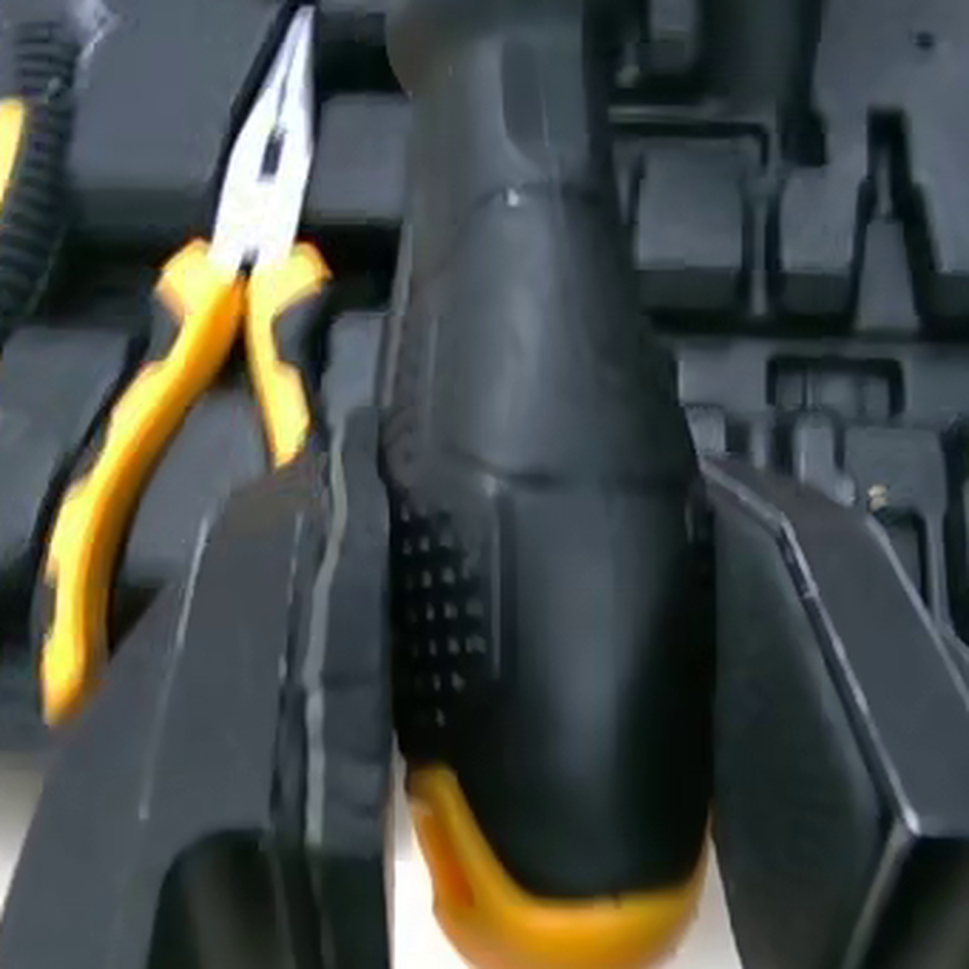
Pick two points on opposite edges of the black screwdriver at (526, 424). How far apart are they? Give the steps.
Physical size ~ 2.3 cm
Opposite edges: (379, 433), (682, 415)
Size in the image = sqrt((682 - 379)**2 + (433 - 415)**2) = 304 px
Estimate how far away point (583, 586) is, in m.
0.073
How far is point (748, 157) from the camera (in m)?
0.195
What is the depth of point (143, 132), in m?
0.202
